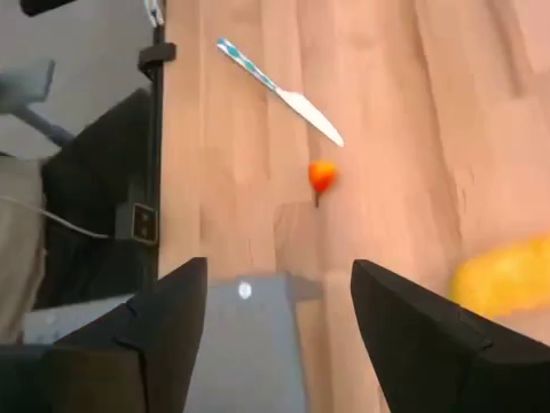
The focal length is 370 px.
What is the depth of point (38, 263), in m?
0.67
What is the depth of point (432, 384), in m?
0.07
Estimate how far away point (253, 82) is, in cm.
47.7
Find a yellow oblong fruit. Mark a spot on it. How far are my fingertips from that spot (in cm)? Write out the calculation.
Where the fingertips would meet: at (288, 272), depth ≈ 10.9 cm
Yellow oblong fruit: at (533, 274), depth ≈ 29.1 cm
Forward = object depth - fingertip depth = 29.1 - 10.9 = 18.2 cm
Right of the fingertips ≈ 21.3 cm
Down from the fingertips ≈ 3.3 cm
Distance = √(forward² + right² + down²) = √(18.2² + 21.3² + 3.3²) = 28.2 cm
